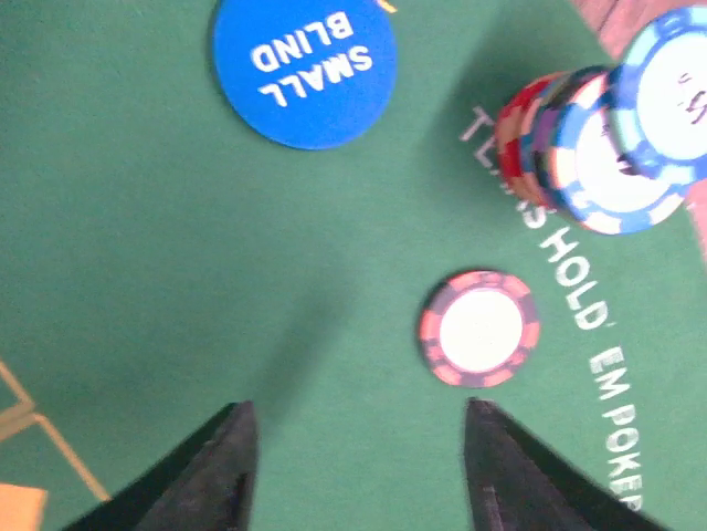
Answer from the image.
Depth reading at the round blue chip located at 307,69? 4.6 inches.
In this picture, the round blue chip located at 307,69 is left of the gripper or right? Left.
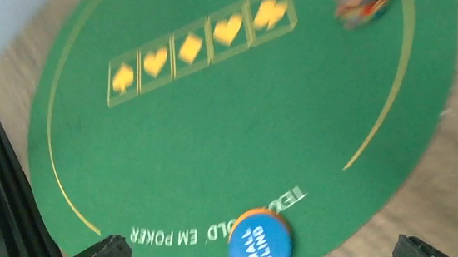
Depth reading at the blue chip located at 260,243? 9.3 inches.
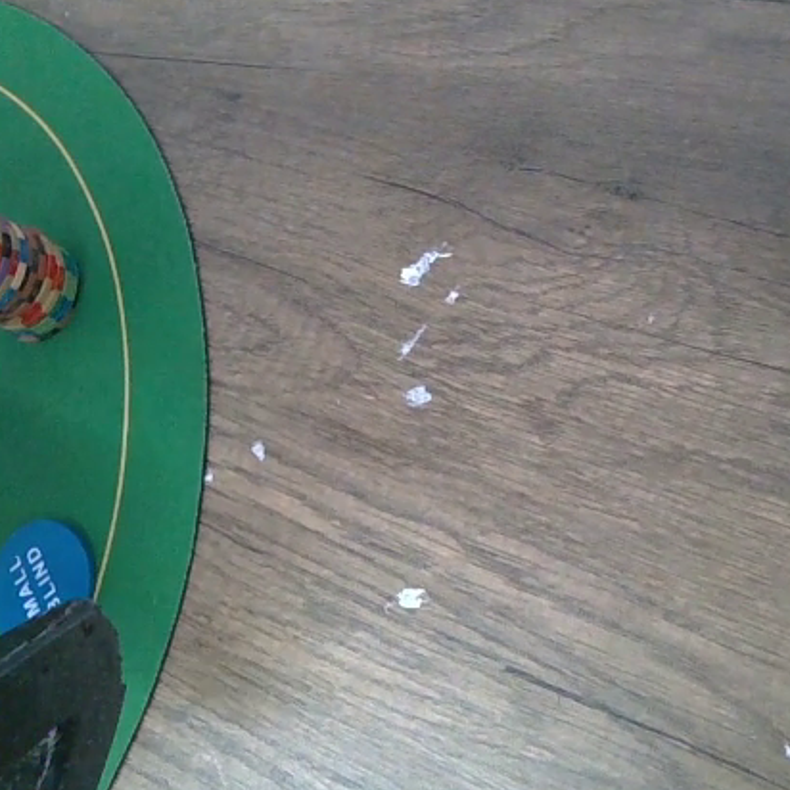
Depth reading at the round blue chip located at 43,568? 11.2 inches.
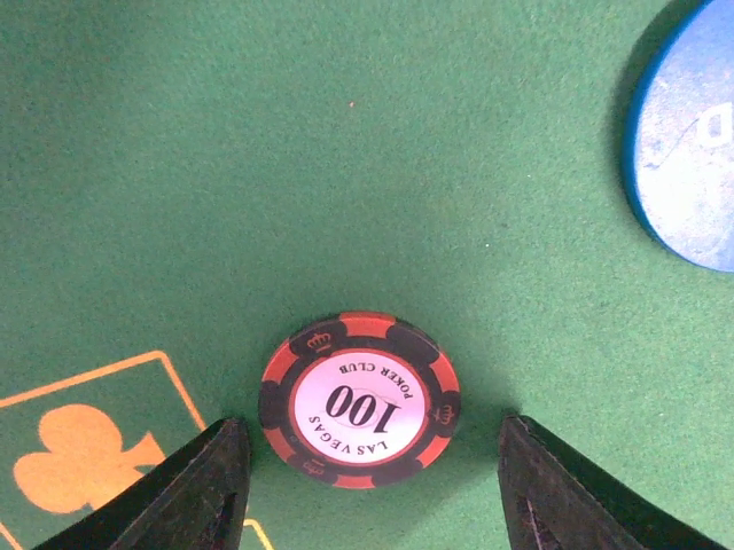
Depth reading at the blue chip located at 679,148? 2.8 inches.
